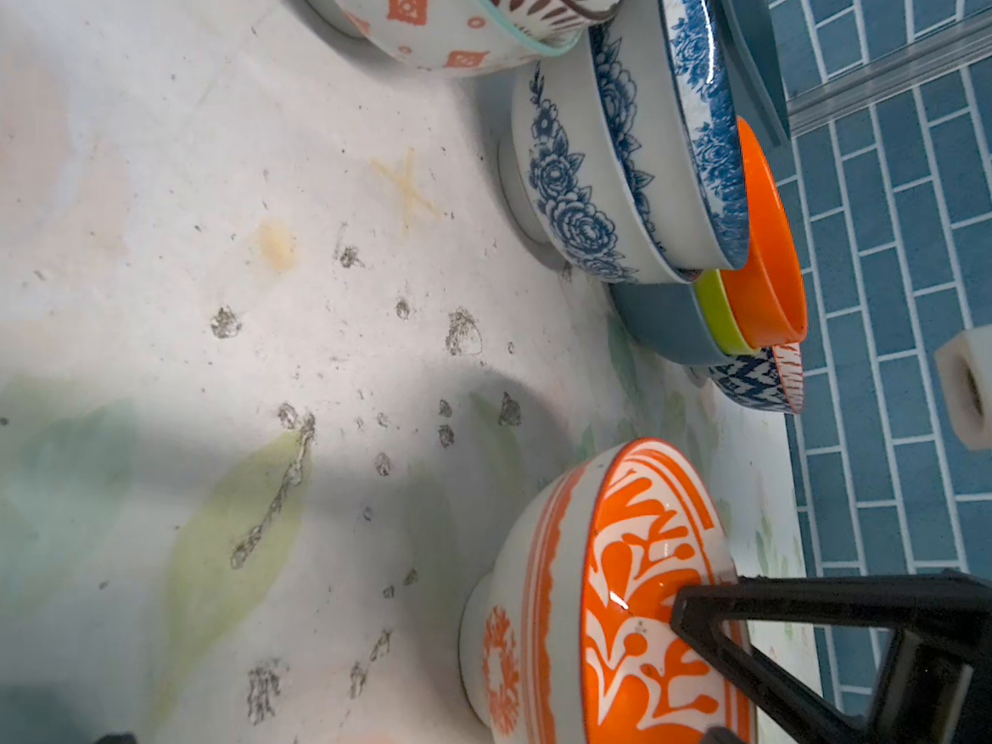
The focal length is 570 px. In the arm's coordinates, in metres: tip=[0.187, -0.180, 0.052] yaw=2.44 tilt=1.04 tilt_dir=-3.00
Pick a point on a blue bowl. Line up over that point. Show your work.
Blue bowl: at (660, 311)
Spot straight below the gripper: (256, 699)
Gap right in the image ~ 0.211 m
Gap up in the image ~ 0.143 m
Image right, in the arm's axes = (cos(yaw), sin(yaw)) = (cos(2.44), sin(2.44)) = (-0.764, 0.645)
Image up, in the arm's axes = (-sin(yaw), cos(yaw)) = (-0.645, -0.764)
Move = gap right * image right + gap up * image up = 0.211 * (-0.764, 0.645) + 0.143 * (-0.645, -0.764) = (-0.253, 0.027) m
New position = tip + move = (0.187, -0.180) + (-0.253, 0.027) = (-0.066, -0.153) m
Distance to move = sqrt((-0.253)**2 + 0.027**2) = 0.254 m
Lined up to begin with (within 0.02 m)? 0.254 >= 0.02, so no
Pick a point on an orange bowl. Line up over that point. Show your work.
Orange bowl: at (767, 290)
Spot straight below the gripper: (256, 699)
Gap right in the image ~ 0.209 m
Gap up in the image ~ 0.139 m
Image right, in the arm's axes = (cos(yaw), sin(yaw)) = (cos(2.44), sin(2.44)) = (-0.764, 0.645)
Image up, in the arm's axes = (-sin(yaw), cos(yaw)) = (-0.645, -0.764)
Move = gap right * image right + gap up * image up = 0.209 * (-0.764, 0.645) + 0.139 * (-0.645, -0.764) = (-0.249, 0.029) m
New position = tip + move = (0.187, -0.180) + (-0.249, 0.029) = (-0.062, -0.151) m
Distance to move = sqrt((-0.249)**2 + 0.029**2) = 0.251 m
Lined up to begin with (within 0.02 m)? 0.251 >= 0.02, so no
